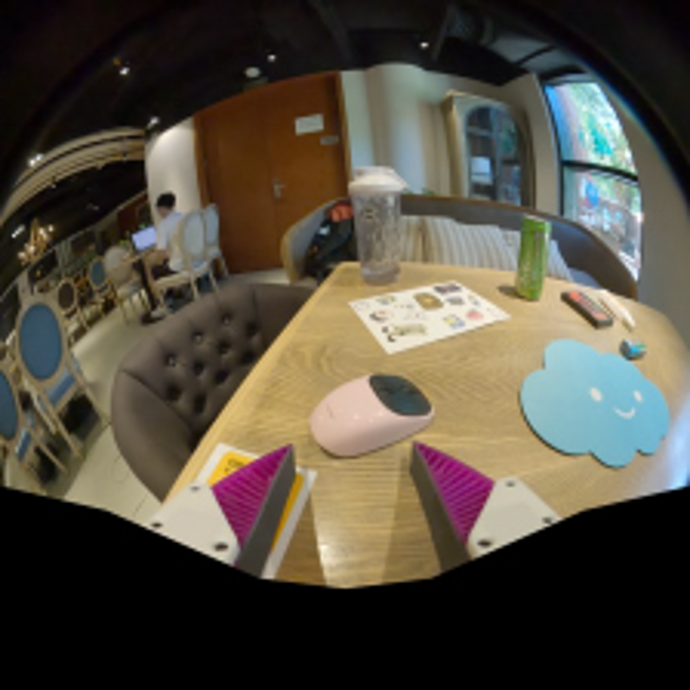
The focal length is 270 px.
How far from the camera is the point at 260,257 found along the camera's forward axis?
3.103m

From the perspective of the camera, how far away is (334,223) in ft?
4.468

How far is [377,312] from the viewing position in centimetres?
40.3

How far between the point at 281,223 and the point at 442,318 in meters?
2.968

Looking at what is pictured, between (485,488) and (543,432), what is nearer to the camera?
(485,488)

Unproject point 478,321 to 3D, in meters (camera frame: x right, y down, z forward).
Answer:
(0.191, -0.033, 0.353)

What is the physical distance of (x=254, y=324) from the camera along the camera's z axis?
715 mm

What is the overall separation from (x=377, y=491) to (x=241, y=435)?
135 mm

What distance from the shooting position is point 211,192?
2650mm

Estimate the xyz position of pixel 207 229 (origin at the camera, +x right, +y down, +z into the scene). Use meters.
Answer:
(-1.443, -1.207, 2.372)

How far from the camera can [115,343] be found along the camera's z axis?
208.7cm

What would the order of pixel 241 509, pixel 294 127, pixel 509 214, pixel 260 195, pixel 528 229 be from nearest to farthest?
pixel 241 509 → pixel 528 229 → pixel 509 214 → pixel 294 127 → pixel 260 195

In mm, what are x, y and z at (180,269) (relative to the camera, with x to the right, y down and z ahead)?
(-1489, -676, 2028)

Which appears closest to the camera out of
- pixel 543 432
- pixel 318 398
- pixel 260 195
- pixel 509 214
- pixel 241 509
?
pixel 241 509

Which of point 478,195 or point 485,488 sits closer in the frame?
point 485,488

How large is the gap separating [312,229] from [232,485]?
137.7 cm

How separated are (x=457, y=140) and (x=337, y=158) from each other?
1304 mm

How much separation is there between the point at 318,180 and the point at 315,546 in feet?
10.227

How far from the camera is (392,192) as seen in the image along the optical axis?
0.388 meters

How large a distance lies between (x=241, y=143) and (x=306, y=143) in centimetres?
80.8

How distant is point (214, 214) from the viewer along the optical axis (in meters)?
2.469

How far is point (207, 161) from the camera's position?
2.420m

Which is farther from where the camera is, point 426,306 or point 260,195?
point 260,195
